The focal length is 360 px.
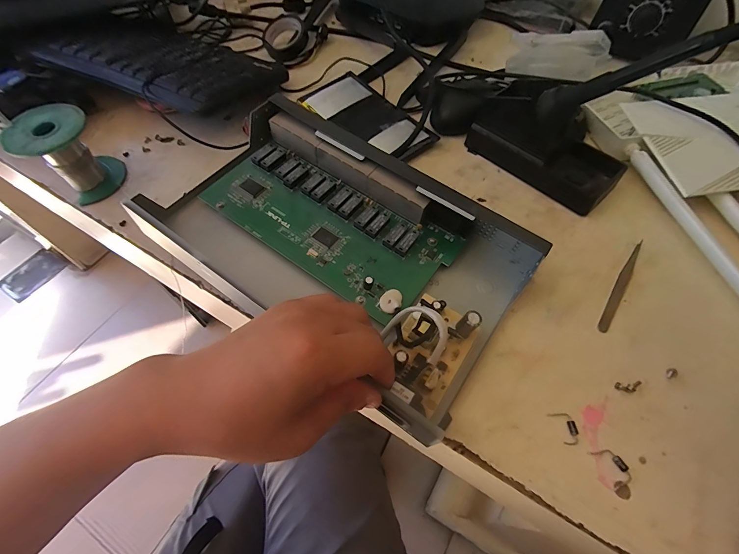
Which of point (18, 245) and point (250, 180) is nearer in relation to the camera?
point (250, 180)

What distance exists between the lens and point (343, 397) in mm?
196

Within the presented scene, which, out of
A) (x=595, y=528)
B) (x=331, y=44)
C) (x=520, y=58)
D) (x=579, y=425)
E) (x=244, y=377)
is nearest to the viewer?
(x=244, y=377)

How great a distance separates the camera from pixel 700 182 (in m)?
0.334

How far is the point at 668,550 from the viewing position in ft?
0.716

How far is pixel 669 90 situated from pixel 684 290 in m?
0.265

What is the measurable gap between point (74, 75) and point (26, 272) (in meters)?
1.066

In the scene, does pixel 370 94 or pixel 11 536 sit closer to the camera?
pixel 11 536

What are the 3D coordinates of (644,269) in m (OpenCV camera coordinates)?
(0.243, -0.006, 0.319)

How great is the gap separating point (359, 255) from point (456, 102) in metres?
0.220

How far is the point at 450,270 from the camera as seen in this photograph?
0.316m

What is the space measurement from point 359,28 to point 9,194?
90.4 cm

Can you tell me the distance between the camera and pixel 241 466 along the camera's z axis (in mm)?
457

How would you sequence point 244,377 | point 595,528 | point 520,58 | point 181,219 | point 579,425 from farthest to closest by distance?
point 520,58
point 181,219
point 579,425
point 595,528
point 244,377

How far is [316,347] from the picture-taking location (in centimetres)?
17.4

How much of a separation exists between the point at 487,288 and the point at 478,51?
1.242 ft

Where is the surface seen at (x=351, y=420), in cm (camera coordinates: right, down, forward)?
(-2.0, 15.7, 39.4)

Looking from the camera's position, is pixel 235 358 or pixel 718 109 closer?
pixel 235 358

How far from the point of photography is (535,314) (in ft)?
0.974

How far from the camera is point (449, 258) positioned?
12.31 inches

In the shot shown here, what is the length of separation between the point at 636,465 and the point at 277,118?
396mm

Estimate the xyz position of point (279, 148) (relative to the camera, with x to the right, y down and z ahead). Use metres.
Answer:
(-0.087, -0.125, 0.350)

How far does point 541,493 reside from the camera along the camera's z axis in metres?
0.233
